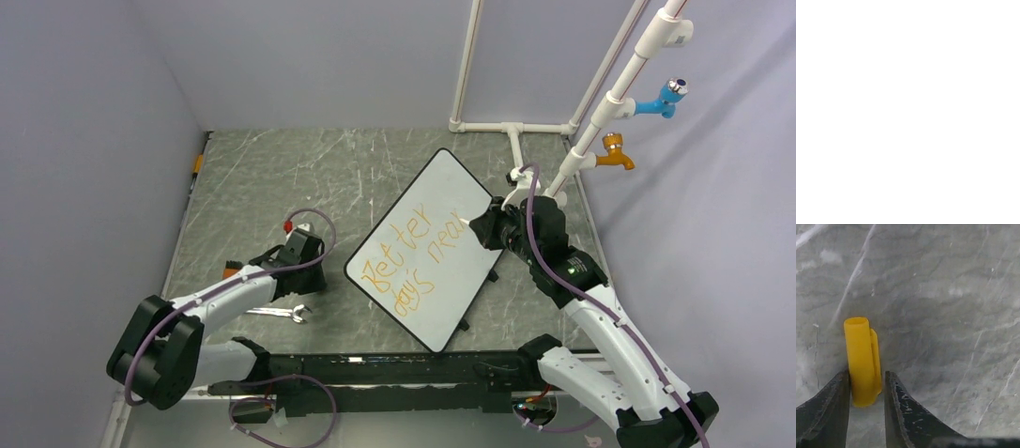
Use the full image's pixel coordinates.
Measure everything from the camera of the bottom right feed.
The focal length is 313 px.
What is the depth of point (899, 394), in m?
0.108
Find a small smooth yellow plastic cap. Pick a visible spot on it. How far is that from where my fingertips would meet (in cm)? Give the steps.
Where the fingertips would meet: pixel (866, 377), depth ≈ 14.9 cm
Small smooth yellow plastic cap: pixel (862, 361), depth ≈ 14.1 cm
Forward = object depth - fingertip depth = 14.1 - 14.9 = -0.8 cm
Right of the fingertips ≈ -0.2 cm
Down from the fingertips ≈ -0.8 cm
Straight-line distance = √(forward² + right² + down²) = √((-0.8)² + (-0.2)² + (-0.8)²) = 1.1 cm
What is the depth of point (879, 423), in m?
0.167
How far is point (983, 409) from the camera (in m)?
0.179
